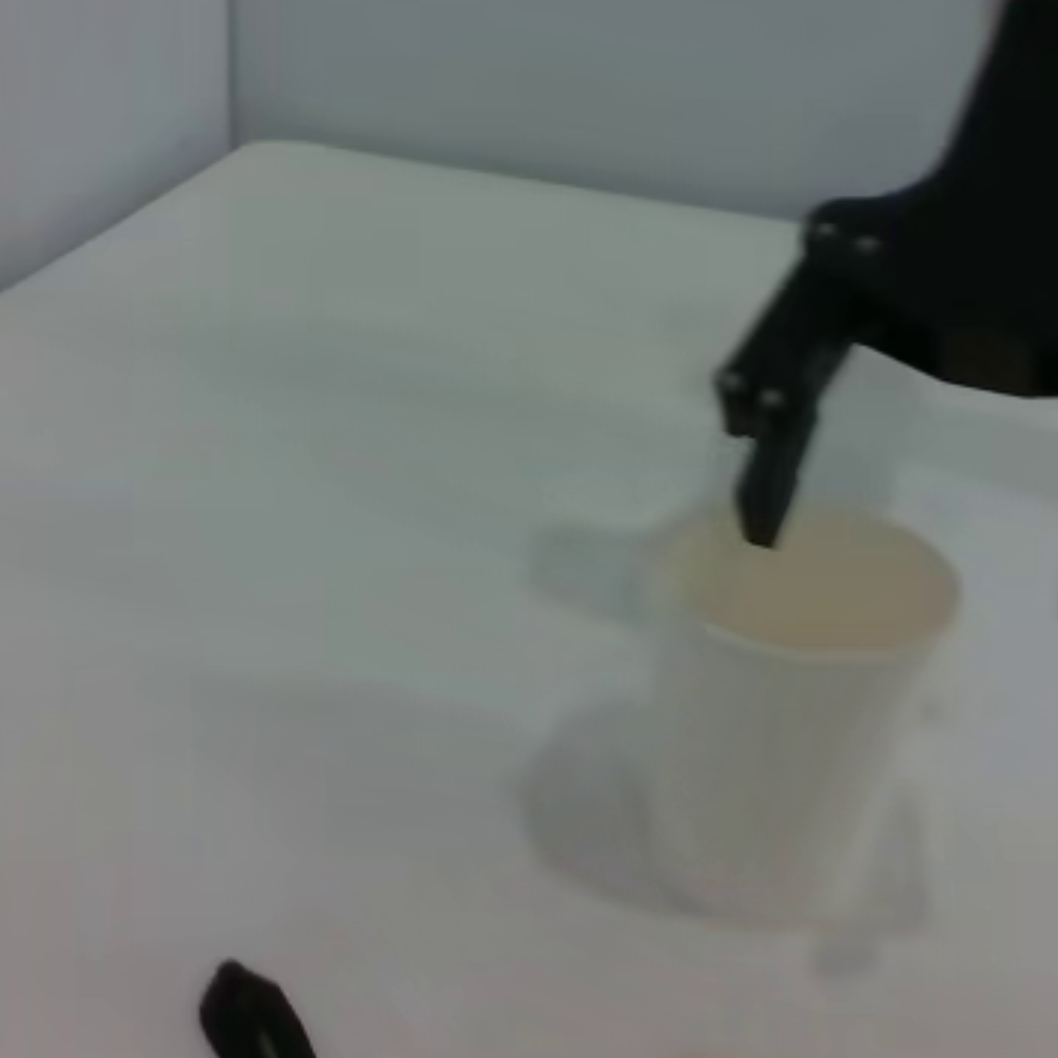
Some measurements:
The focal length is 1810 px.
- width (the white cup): 5.7 cm.
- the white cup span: 9.6 cm.
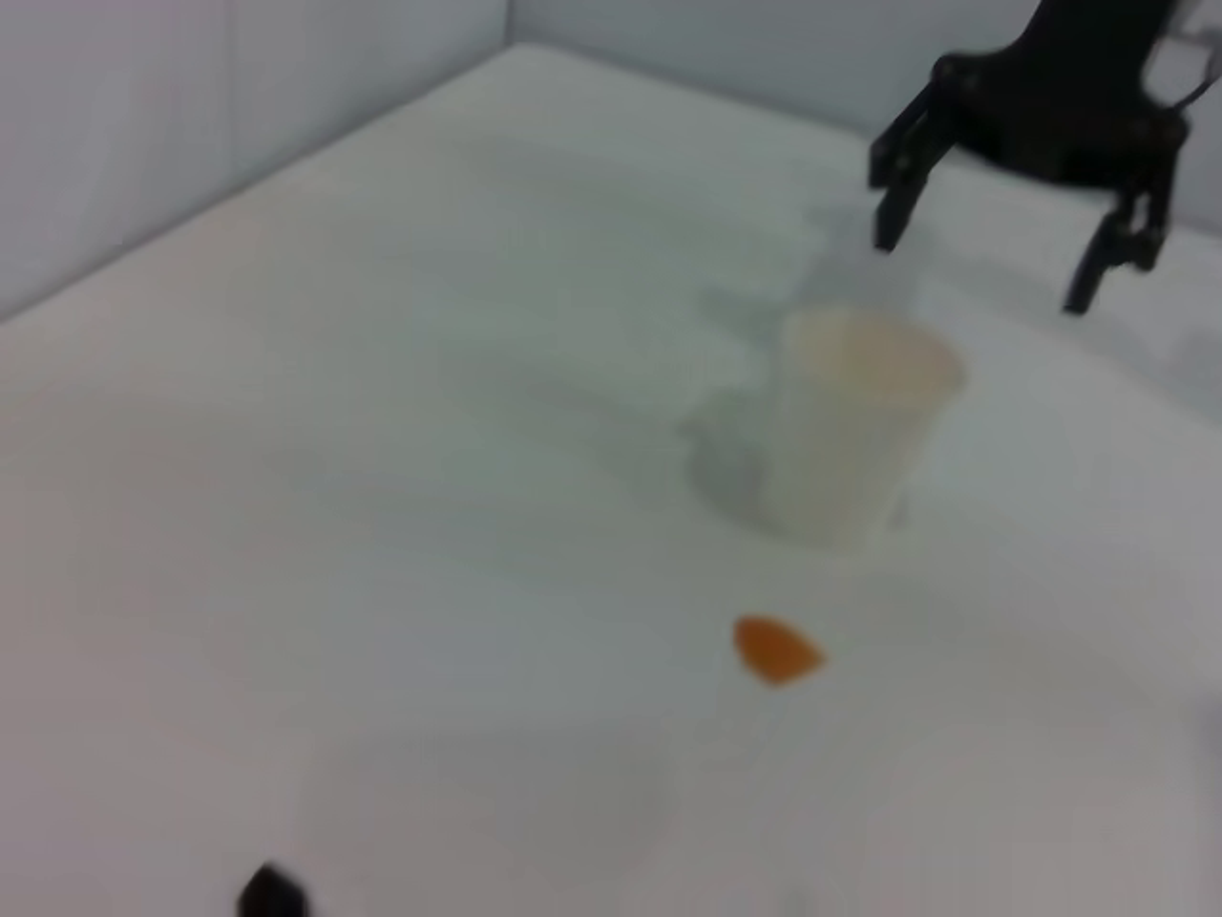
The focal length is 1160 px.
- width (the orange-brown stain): 3.0 cm.
